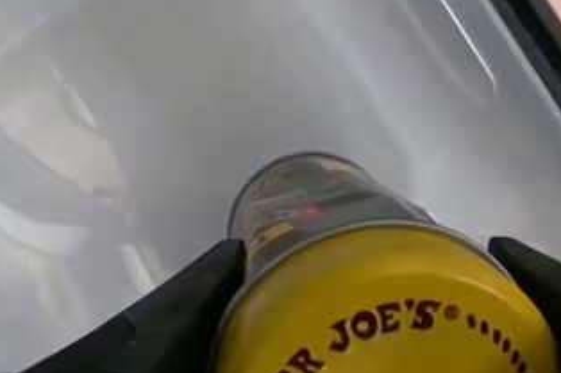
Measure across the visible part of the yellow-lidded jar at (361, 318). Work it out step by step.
Real span ≈ 4.2 cm
Endpoints: (222, 318), (544, 318)
Apparent span = 544 - 222 = 322 px
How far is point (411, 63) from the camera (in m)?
0.21
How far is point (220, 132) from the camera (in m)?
0.19
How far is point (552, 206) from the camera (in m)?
0.22
